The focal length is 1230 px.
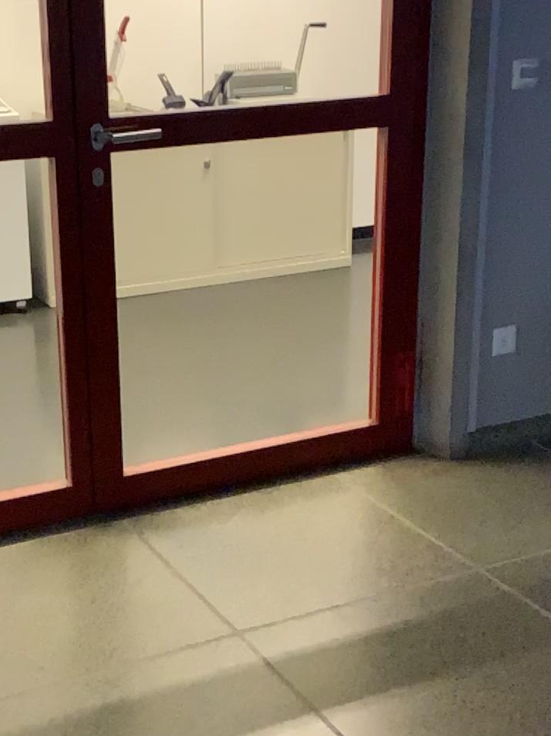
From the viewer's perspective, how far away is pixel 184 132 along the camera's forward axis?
10.8 ft

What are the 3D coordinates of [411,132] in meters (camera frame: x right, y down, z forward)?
(0.39, -0.68, 3.59)

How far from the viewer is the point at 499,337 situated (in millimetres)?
3861

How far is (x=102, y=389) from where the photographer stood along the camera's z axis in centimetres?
333

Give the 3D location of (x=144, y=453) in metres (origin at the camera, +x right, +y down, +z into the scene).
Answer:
(-0.40, 0.26, 3.77)

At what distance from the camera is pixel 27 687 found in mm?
2615

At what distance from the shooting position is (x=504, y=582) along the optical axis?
3.11 m

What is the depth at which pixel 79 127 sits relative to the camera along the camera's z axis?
10.2 feet

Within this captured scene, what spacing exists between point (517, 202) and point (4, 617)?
1.95 m

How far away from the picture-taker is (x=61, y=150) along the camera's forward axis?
3100mm

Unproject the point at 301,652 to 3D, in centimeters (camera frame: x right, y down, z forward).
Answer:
(6, 63, 278)

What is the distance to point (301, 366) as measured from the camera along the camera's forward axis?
4.76m

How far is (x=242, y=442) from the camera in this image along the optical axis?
3.65 metres
